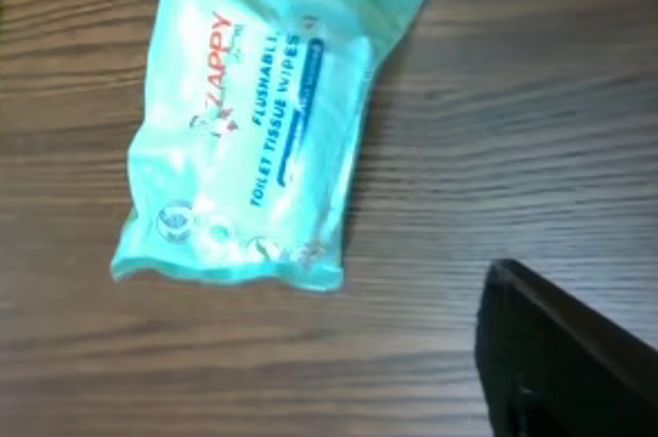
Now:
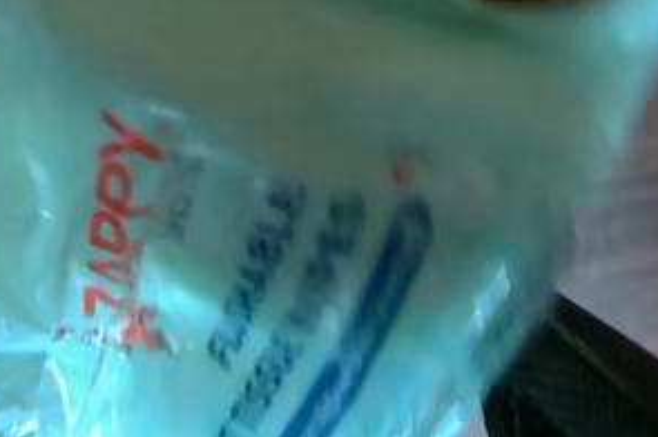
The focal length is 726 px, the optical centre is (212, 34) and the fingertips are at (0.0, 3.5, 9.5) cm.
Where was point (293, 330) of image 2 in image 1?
[281, 93]
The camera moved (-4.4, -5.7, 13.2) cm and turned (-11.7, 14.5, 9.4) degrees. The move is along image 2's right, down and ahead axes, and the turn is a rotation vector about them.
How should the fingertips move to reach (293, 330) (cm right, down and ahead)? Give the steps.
Match in image 1: (281, 93)
Lens distortion: small
With the camera's turn undone = (281, 93) rotated by (11.7, -14.5, -9.4) degrees = (93, -53)
Disparity in y = -53 - 330 = -383 px
Pixels from centre = -53 - 34 = -87 px
Depth = (focal length * move down - pixels from centre * move ahead) / disparity = (726 * (-5.7) - (-87) * 13.2) / (-383) = (-4138.2 - (-1148.4)) / (-383) = -2989.8 / (-383) = 7.8 cm
Right of the camera = (x - centre x) * depth / focal length = (293 - 212) * 7.8 / 726 = 0.9 cm
Down from the camera = (y - centre y) * depth / focal length = (330 - 34) * 7.8 / 726 = 3.2 cm
Offset = (right, down, depth) - fingertips = (0.9, 3.2, 7.8) - (0.0, 3.5, 9.5) = (0.9, -0.3, -1.7) cm
Between the fingers? yes
